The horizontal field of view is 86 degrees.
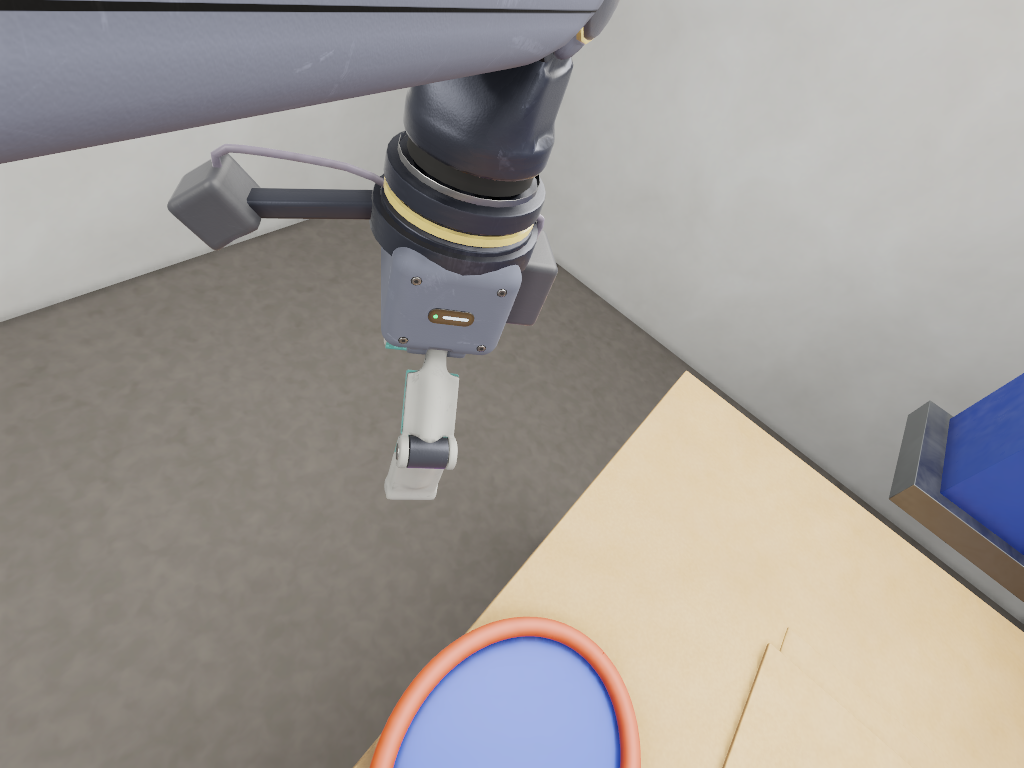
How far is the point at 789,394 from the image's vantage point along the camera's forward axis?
2223 millimetres

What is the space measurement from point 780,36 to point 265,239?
6.200 ft

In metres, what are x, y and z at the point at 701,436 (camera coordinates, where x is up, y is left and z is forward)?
(-0.096, -0.348, 1.003)

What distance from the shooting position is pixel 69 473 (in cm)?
136.7

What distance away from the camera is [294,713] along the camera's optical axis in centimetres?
121.2

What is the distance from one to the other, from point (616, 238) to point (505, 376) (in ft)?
2.70

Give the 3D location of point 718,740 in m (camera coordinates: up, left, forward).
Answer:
(-0.441, -0.255, 0.675)

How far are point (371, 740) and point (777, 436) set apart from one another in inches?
75.30

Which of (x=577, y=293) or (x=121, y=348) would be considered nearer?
(x=121, y=348)

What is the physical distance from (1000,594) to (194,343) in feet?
10.01

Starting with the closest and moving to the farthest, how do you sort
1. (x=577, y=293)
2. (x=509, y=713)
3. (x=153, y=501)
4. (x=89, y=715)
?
(x=509, y=713), (x=89, y=715), (x=153, y=501), (x=577, y=293)

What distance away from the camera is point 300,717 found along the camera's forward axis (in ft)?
3.97

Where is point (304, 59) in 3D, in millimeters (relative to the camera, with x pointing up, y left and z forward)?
(39, 25, 65)

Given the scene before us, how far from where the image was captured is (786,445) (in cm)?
231.4

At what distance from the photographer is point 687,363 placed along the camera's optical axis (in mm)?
2440

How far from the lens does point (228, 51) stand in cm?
5.6

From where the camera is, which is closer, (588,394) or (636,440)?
(636,440)

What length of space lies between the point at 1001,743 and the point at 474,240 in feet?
3.64

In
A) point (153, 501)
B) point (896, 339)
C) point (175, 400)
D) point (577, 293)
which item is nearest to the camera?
point (153, 501)

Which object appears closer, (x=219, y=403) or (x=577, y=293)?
(x=219, y=403)

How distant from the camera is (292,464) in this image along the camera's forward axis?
1.57 metres

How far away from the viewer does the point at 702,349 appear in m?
2.36

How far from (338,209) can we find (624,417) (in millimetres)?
1972
